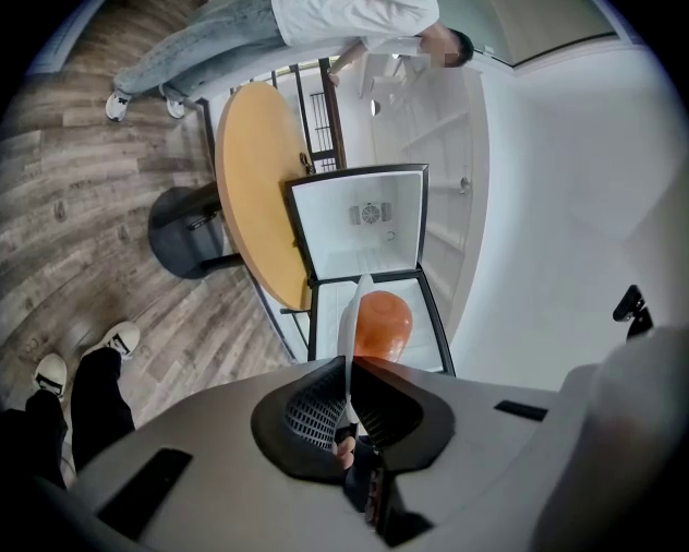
Question: Estimate how far from the lens the surface at x=267, y=213 is.
Answer: 407 mm.

Question: Find out if the surface at x=330, y=295 is farther than 1000 mm from the camera
Reply YES or NO.
Answer: NO.

Question: How far is the surface at x=299, y=242 from me, looking through this camera?
Answer: 619 mm.

Question: From where this photo was taken, how far away is the surface at x=365, y=135?
Answer: 2585 mm.

Question: Could you work out the distance between the surface at x=365, y=135 and the surface at x=267, y=213?
Answer: 3388 mm.

Question: Between the surface at x=193, y=261 and the surface at x=385, y=166, how far is it?
Answer: 1080 mm.

